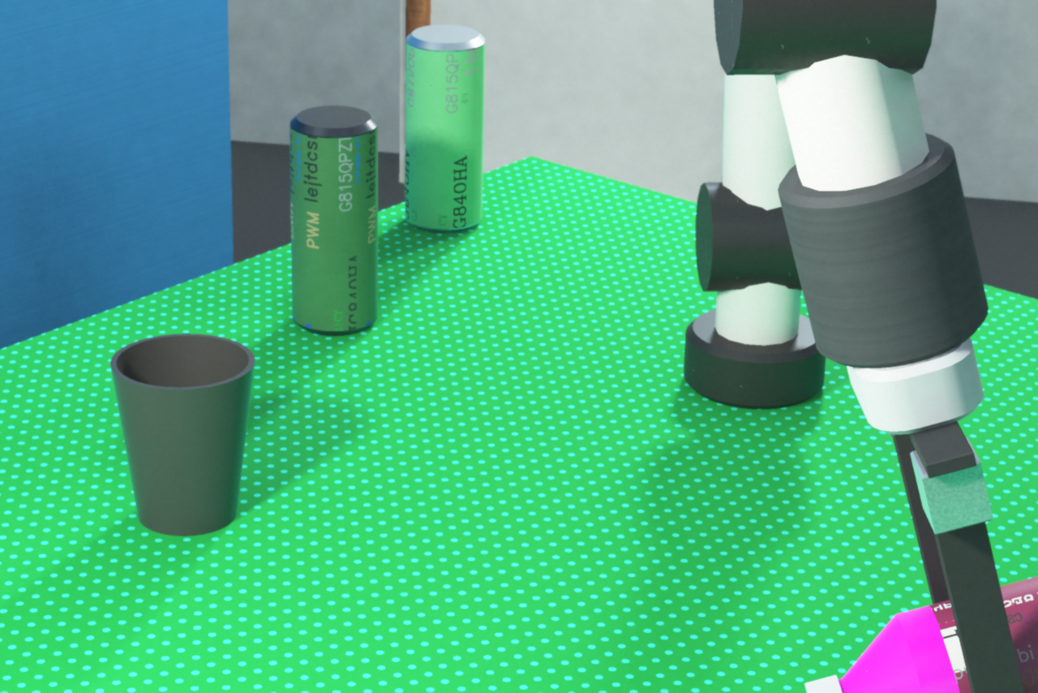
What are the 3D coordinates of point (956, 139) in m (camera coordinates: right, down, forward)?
(0.776, -0.366, 4.655)

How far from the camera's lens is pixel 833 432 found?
1.50 metres

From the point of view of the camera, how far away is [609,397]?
5.045 ft

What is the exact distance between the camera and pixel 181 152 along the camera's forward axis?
2130 mm

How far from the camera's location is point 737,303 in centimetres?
152.0

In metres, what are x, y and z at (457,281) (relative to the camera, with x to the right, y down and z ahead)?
(-0.040, -0.042, 1.704)

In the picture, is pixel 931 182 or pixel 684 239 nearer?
pixel 931 182

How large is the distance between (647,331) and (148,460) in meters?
0.40

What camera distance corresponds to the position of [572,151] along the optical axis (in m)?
2.89

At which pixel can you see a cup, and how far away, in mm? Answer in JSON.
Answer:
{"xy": [184, 428], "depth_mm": 1328}

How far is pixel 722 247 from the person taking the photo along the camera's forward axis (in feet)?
4.90

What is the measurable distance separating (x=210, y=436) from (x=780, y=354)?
35.9 centimetres

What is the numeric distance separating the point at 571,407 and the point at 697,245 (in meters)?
0.12

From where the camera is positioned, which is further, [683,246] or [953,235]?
[683,246]

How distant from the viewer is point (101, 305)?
82.92 inches

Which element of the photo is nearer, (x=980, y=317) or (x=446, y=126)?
(x=980, y=317)

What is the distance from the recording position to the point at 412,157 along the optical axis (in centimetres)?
177.3

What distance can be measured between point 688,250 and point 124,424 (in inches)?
21.17
